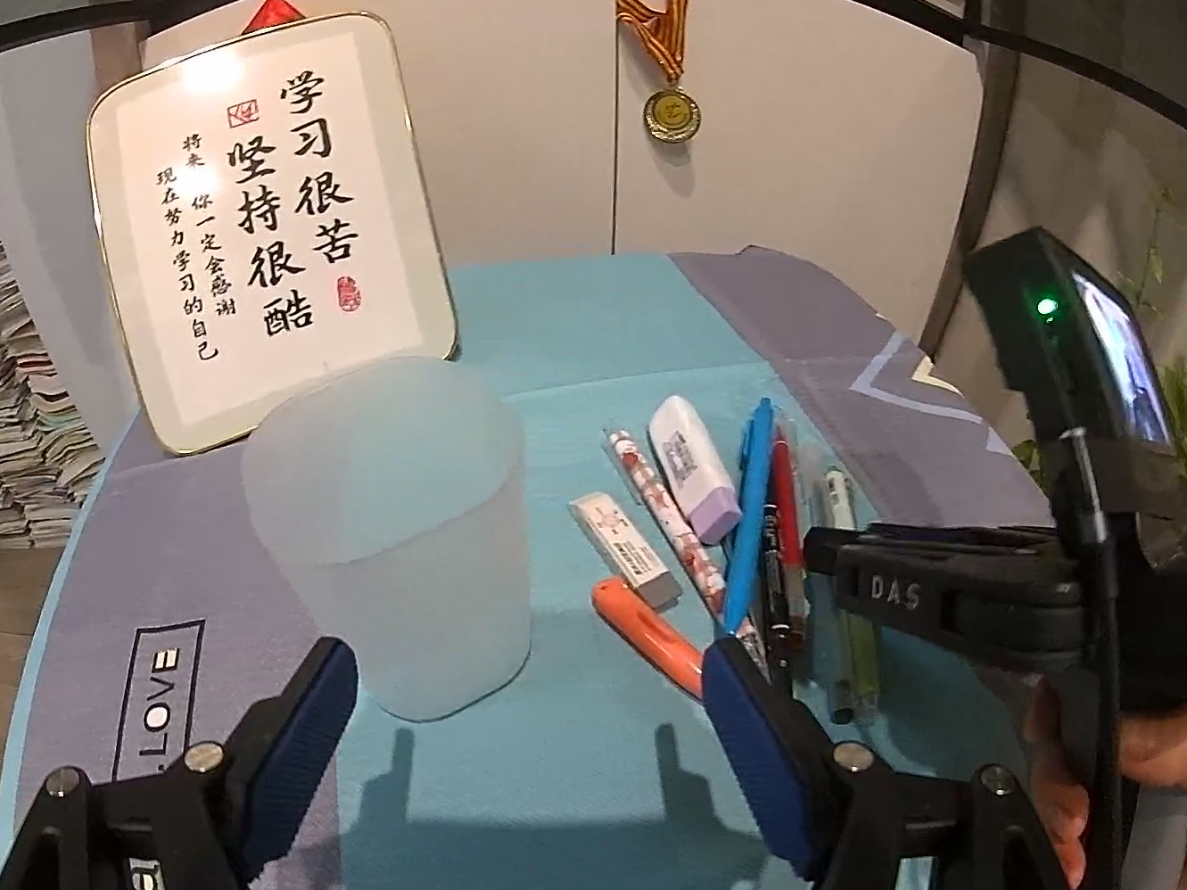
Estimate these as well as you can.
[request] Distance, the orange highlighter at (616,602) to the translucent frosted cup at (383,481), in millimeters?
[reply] roughly 92 mm
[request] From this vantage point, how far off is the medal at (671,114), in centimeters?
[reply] roughly 46.2 cm
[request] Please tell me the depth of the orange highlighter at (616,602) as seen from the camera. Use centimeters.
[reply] roughly 19.3 cm
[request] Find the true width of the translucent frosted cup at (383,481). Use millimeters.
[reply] roughly 64 mm
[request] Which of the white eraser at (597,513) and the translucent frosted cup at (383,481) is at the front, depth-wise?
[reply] the translucent frosted cup
